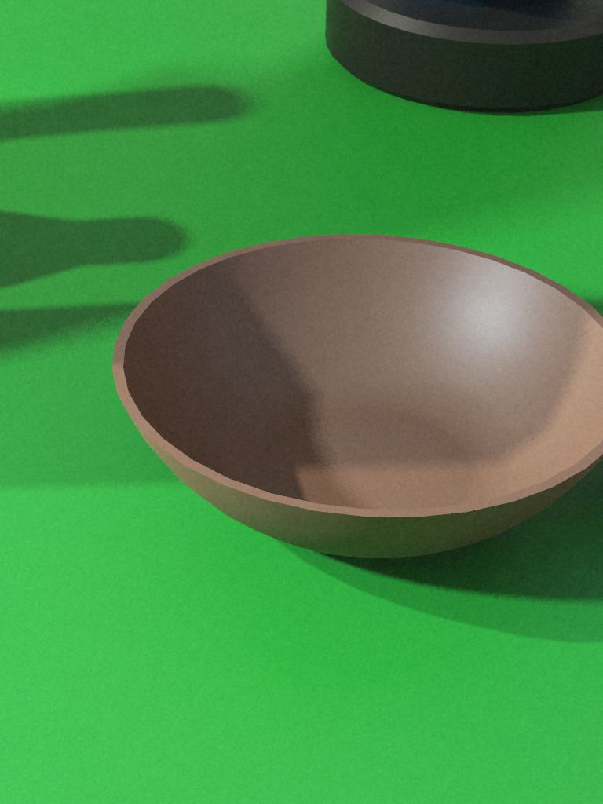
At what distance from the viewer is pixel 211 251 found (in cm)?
62.1

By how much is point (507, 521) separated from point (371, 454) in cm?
7.4

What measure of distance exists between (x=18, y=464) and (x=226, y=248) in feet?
0.464

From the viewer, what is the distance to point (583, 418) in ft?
1.637

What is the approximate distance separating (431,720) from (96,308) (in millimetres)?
213

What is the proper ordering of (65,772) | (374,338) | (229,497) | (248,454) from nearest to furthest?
1. (65,772)
2. (229,497)
3. (248,454)
4. (374,338)

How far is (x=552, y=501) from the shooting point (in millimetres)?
459

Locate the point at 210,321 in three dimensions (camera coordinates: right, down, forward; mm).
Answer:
(-27, -24, 530)

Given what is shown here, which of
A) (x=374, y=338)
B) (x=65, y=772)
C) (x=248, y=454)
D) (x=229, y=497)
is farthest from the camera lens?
(x=374, y=338)

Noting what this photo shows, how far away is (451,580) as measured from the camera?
0.476 meters

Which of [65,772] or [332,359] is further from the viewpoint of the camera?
[332,359]

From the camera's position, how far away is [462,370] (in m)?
0.539

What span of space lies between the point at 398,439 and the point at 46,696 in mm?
140

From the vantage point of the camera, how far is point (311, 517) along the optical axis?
0.436 m

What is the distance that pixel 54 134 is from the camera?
0.695 m

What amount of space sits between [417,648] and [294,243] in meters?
0.146

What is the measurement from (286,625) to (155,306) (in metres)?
0.107

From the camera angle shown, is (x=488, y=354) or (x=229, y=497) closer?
(x=229, y=497)

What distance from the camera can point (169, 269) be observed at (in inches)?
24.01

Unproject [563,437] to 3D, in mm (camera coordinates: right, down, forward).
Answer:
(73, 10, 502)

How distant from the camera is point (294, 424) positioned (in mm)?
528

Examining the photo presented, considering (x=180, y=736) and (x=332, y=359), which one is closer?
(x=180, y=736)

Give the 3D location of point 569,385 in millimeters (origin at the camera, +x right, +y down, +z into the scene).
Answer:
(77, -5, 513)
